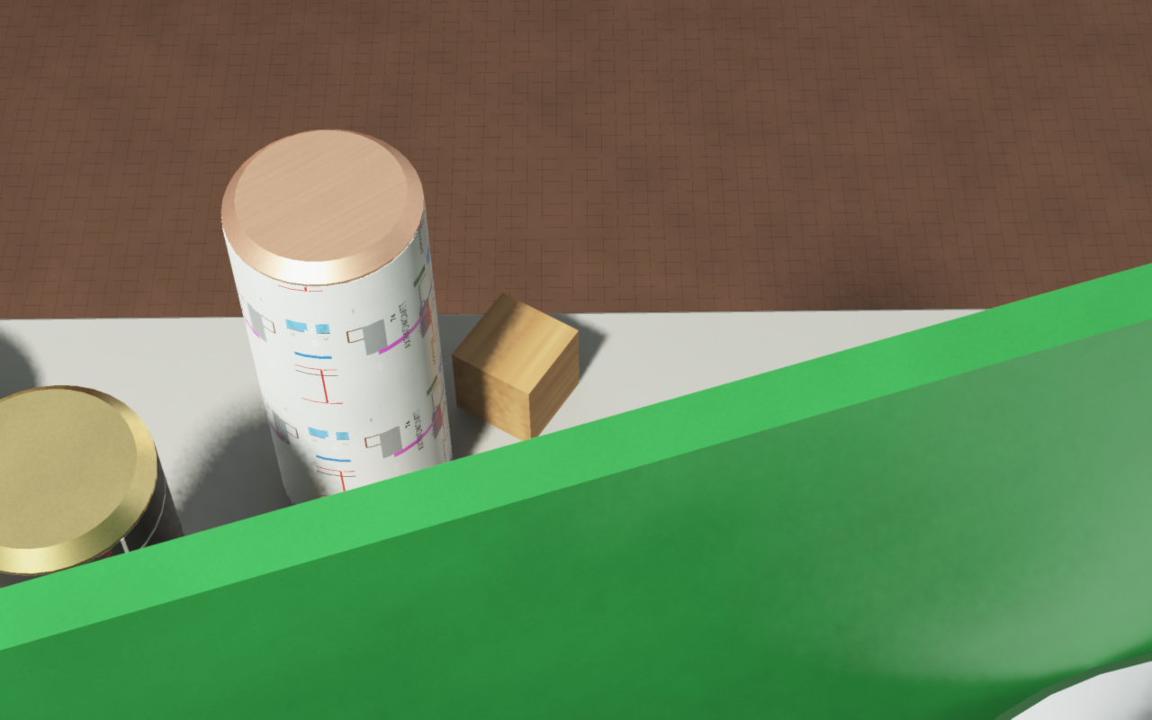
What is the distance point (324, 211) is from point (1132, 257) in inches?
53.04

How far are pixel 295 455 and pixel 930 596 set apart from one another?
0.209 meters

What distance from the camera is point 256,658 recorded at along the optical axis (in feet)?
1.260

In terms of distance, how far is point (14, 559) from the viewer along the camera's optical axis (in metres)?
0.466

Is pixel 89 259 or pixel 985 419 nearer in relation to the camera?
pixel 985 419

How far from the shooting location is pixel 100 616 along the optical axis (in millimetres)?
357

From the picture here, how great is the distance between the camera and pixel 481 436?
64.3 centimetres

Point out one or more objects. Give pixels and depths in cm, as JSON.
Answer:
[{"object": "can", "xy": [339, 310], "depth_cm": 52.4}]

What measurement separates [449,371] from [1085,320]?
300 millimetres

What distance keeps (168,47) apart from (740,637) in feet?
5.146

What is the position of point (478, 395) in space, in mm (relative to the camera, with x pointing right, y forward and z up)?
(-31, 636, -11)

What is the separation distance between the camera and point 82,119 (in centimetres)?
186.0

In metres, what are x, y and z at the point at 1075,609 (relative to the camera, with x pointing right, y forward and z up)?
(0.122, 0.494, -0.061)

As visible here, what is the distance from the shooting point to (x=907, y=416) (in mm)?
392

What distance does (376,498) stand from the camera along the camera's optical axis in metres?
0.371

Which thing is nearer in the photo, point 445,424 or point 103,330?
point 445,424

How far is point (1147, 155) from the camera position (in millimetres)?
1822

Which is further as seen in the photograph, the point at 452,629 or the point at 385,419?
the point at 385,419
